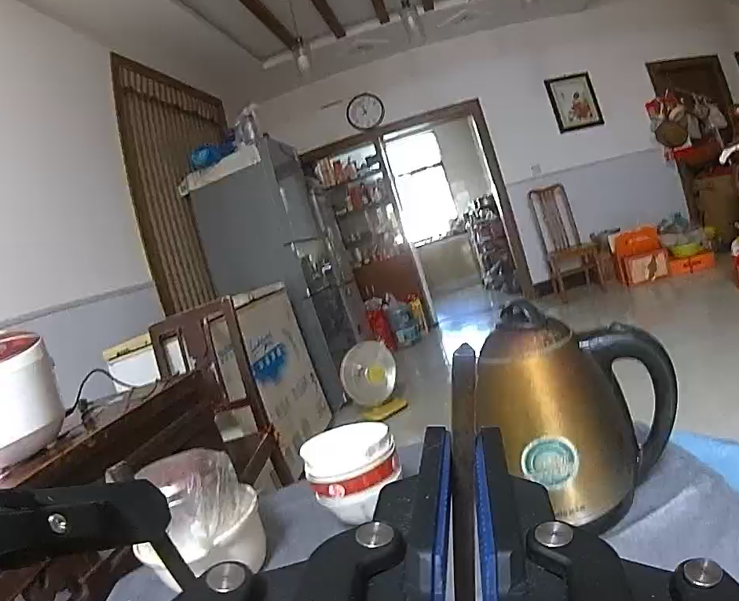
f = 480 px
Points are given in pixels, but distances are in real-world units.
| d(the spot at (x=601, y=258), the spot at (x=263, y=112)) | 12 feet |
| camera-nearest of the spot at (x=299, y=181) and the spot at (x=601, y=258) | The spot at (x=299, y=181) |
| camera-to-spot at (x=334, y=235) distance | 14 feet |
| direct distance the spot at (x=354, y=204)–the spot at (x=299, y=181) | 4 feet |
| the spot at (x=479, y=169)–the spot at (x=334, y=235) distance | 5 feet |
| the spot at (x=479, y=169) distance to camera | 15 feet |
| the spot at (x=594, y=185) z-depth | 14 feet |
